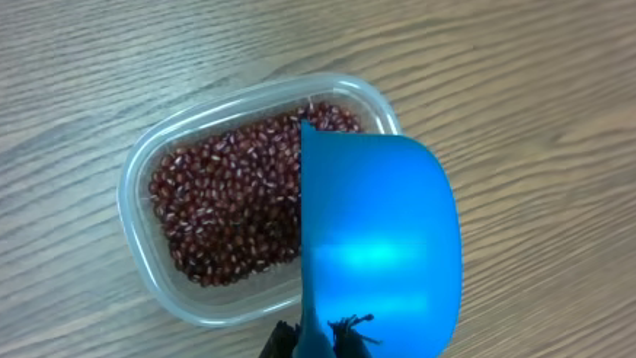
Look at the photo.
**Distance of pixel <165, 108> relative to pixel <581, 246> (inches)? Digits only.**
13.9

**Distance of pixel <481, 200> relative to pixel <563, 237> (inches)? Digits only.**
3.4

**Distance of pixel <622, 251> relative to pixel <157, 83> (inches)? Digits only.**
16.0

